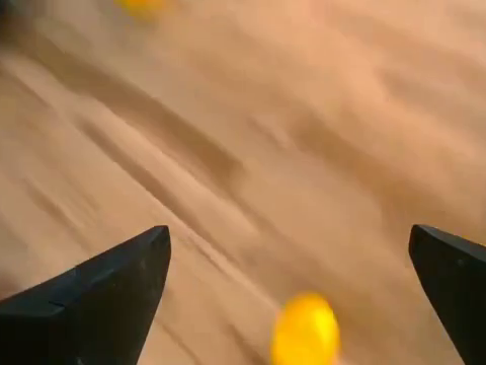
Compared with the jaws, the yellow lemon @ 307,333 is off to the right.
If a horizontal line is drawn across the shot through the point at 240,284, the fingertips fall above it.
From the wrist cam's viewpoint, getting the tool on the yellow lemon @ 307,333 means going down.
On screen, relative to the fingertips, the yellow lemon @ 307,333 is lower.
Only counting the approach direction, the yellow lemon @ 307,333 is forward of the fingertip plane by 10.0 centimeters.
